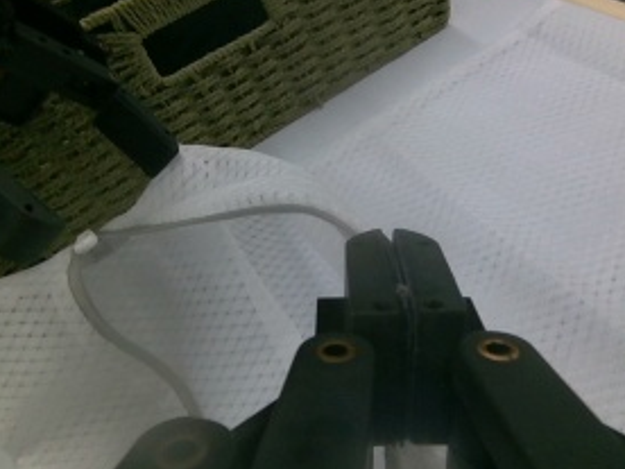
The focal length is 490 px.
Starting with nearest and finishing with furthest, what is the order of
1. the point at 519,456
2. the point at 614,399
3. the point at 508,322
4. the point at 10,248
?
1. the point at 519,456
2. the point at 10,248
3. the point at 614,399
4. the point at 508,322

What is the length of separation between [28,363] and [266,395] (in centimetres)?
10.6

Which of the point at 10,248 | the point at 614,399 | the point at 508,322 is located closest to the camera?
the point at 10,248

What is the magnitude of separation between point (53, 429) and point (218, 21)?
258mm

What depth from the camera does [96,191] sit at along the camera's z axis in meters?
0.323

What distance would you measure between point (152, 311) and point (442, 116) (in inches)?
8.90

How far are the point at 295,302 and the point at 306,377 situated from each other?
20.9cm

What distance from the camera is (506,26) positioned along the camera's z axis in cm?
38.3

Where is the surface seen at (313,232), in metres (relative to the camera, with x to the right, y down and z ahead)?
(0.001, -0.001, 0.303)

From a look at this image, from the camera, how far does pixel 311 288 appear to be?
27.8 cm

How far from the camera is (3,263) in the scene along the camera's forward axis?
0.316m

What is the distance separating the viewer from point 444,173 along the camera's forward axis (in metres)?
0.306

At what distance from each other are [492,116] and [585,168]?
0.238 ft

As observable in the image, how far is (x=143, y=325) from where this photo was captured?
0.885 ft

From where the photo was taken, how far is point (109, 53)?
0.287 m

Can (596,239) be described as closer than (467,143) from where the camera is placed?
Yes

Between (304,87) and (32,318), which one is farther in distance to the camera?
(304,87)

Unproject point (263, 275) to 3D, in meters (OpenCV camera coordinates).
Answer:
(-0.028, 0.024, 0.290)

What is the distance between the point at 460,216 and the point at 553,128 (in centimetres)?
9.3

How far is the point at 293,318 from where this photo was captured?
268mm

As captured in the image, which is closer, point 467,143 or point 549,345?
point 549,345

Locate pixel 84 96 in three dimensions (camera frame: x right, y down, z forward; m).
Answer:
(-0.106, -0.065, 0.239)

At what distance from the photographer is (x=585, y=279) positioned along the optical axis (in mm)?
239
